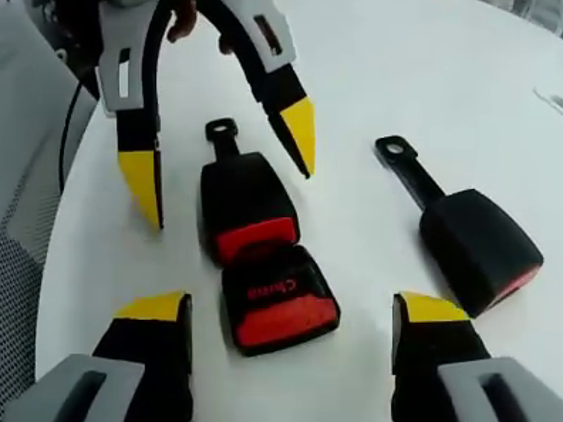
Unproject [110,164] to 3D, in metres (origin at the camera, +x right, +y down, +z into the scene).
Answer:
(-0.160, -0.039, 0.246)

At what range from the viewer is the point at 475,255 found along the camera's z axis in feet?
0.429

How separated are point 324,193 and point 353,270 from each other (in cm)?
6.2

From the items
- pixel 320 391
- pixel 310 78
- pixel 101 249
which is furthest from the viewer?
pixel 310 78

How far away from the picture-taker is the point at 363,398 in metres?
0.119

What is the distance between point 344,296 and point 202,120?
0.705ft

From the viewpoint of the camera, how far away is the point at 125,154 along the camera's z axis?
0.152 metres

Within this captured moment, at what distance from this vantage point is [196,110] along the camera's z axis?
0.970 ft

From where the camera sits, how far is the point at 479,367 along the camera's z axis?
57mm

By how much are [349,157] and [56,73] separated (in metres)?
0.363

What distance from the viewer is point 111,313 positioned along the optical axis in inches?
6.03

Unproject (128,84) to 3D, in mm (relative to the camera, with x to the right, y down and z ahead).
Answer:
(-81, -64, 133)

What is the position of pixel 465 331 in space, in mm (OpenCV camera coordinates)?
(57, 40, 77)

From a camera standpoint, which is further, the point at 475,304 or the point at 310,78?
the point at 310,78

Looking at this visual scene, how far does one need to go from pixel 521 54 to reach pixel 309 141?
583mm

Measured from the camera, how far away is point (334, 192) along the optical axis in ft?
0.676

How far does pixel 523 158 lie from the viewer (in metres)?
0.212

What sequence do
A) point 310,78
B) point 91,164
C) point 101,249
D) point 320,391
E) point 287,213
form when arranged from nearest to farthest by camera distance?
point 320,391 → point 287,213 → point 101,249 → point 91,164 → point 310,78

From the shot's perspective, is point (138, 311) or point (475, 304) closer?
point (138, 311)

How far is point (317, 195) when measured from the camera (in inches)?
8.10

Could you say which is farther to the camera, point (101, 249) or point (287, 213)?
point (101, 249)

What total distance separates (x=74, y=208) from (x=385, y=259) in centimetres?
24.0

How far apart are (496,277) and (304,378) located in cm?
10.5
